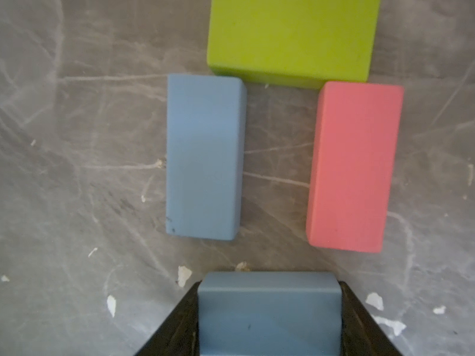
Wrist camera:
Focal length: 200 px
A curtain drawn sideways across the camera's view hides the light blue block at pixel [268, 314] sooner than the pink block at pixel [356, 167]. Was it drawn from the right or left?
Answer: left
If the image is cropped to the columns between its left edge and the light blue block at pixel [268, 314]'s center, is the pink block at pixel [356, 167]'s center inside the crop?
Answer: no
